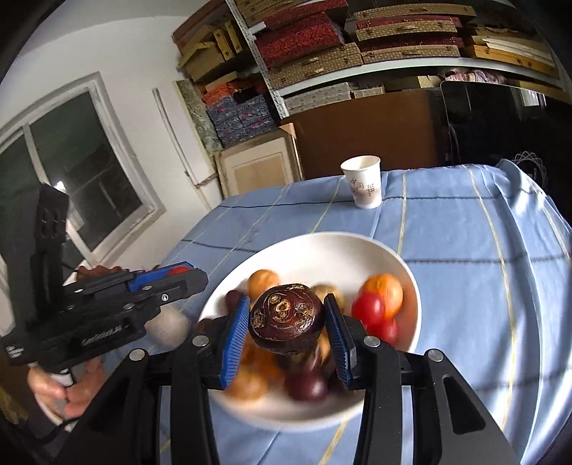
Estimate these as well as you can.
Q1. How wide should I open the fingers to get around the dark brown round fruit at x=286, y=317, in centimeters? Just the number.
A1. 3.8

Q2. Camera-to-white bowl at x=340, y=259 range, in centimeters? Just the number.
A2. 29.3

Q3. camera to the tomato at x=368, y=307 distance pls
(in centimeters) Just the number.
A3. 17.0

